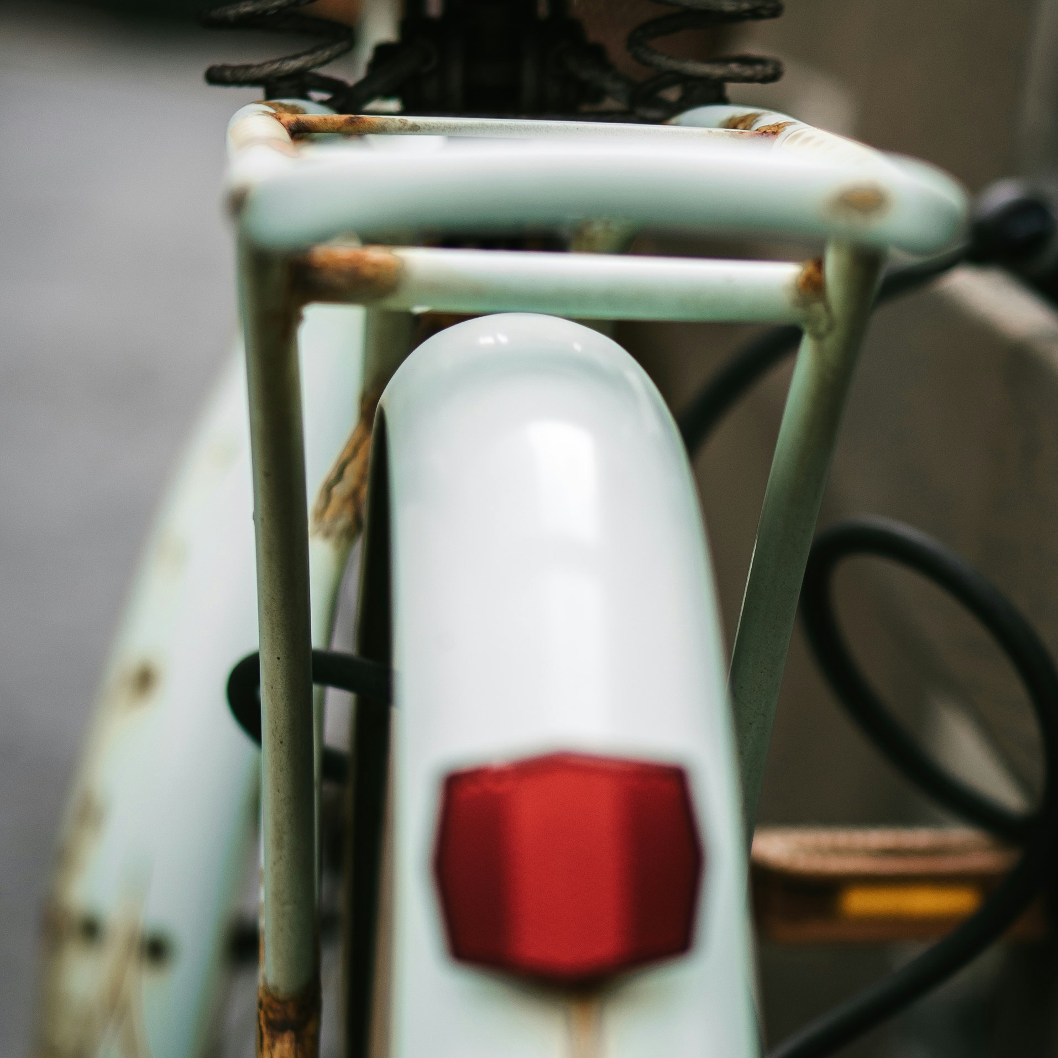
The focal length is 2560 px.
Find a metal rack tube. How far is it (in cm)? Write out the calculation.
Position in the image: (792, 507)
Opposite edges: (749, 838), (853, 246)
Span in pixels = sqrt((853 - 749)^2 + (838 - 246)^2) = 601 px
Physical span: about 14.9 cm
Depth = focal length * physical span / span in pixels = 2560 * 14.9 / 601 = 63.5 cm
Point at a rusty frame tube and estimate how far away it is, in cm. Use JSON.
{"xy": [283, 857], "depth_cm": 64.9}
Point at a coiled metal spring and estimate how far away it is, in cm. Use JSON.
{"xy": [703, 13], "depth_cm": 75.6}
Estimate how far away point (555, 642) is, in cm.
56.7
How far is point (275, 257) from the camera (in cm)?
56.3
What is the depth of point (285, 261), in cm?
56.6
